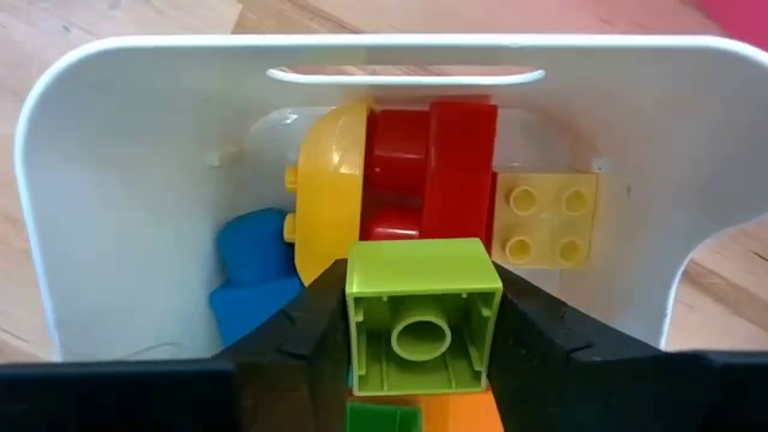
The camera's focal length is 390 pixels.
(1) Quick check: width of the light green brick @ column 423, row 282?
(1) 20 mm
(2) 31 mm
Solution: (2) 31 mm
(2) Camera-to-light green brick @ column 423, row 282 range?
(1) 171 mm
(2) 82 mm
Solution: (2) 82 mm
